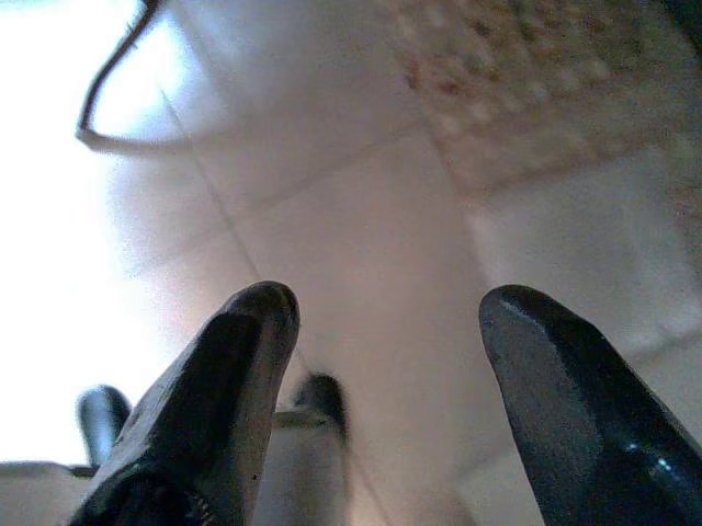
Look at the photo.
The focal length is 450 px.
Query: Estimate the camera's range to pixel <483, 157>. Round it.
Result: around 66 cm
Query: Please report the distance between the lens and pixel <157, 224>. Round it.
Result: around 63 cm
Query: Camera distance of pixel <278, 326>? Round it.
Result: around 9 cm
